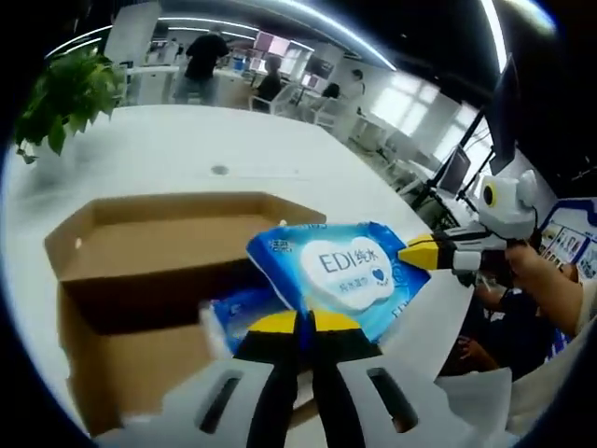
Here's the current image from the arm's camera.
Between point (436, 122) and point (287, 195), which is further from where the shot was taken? It's point (436, 122).
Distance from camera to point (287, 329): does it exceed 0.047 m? Yes.
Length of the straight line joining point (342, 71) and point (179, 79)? Roughly 5.08 m in a straight line.
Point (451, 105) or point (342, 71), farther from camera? Point (342, 71).
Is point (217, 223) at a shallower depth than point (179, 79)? Yes.
